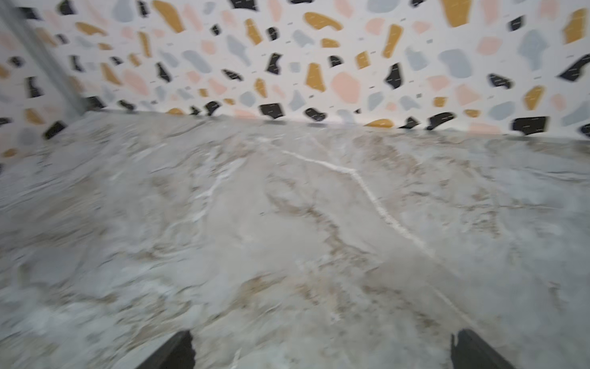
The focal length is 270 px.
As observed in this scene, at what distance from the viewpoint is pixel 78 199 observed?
0.508 metres

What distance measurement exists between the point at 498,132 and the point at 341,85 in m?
0.304

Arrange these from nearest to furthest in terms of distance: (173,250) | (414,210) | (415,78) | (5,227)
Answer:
(414,210)
(173,250)
(415,78)
(5,227)

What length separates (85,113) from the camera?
785 mm

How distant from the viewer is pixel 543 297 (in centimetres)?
25.7

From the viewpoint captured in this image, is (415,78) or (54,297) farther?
(415,78)

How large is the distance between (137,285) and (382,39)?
49.6 cm

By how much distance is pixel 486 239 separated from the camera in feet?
1.029

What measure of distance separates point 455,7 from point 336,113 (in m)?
0.255

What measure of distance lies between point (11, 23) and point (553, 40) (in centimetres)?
101.4

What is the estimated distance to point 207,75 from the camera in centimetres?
60.9

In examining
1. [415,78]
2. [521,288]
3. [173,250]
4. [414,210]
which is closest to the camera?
[521,288]

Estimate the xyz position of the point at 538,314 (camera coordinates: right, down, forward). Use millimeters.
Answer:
(251, 125, 248)

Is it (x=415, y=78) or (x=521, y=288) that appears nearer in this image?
(x=521, y=288)

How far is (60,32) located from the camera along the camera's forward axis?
65.4 centimetres

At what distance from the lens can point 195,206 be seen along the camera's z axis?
44.7 centimetres

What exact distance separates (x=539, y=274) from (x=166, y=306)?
434 millimetres

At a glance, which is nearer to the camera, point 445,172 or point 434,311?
point 434,311

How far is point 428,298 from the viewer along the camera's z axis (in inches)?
11.08

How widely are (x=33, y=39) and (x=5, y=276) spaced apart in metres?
0.523

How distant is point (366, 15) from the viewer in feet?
1.409

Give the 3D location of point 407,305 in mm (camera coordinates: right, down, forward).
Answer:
(124, 125, 281)

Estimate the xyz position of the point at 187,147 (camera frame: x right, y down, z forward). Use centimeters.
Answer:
(-20.9, -6.8, 56.6)
